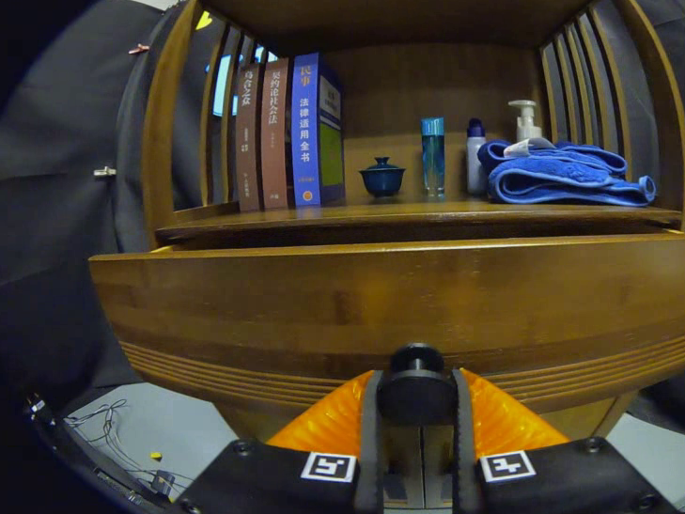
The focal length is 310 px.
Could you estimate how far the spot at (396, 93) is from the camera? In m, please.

0.553

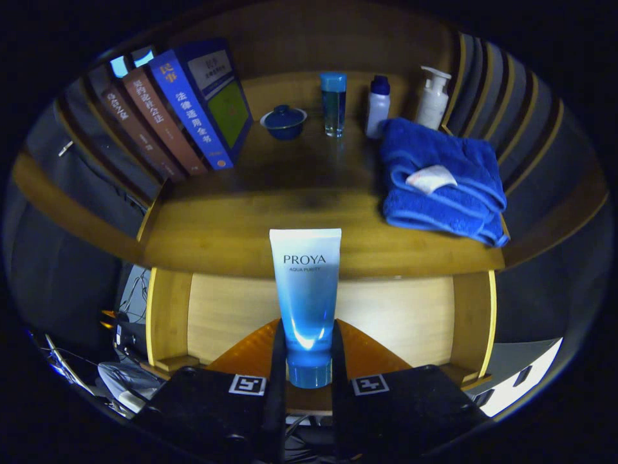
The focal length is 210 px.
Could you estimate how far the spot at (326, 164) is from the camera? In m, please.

0.312

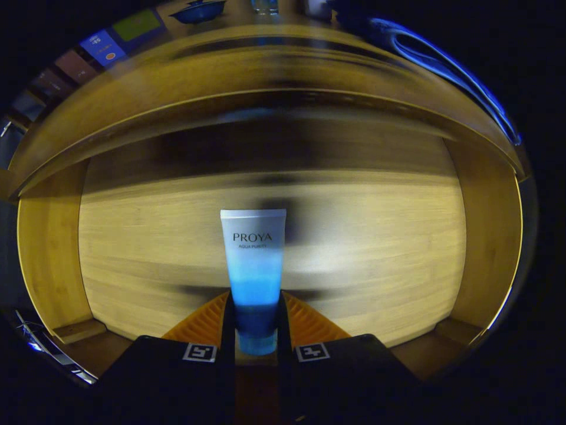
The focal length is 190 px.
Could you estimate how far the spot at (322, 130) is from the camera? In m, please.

0.164

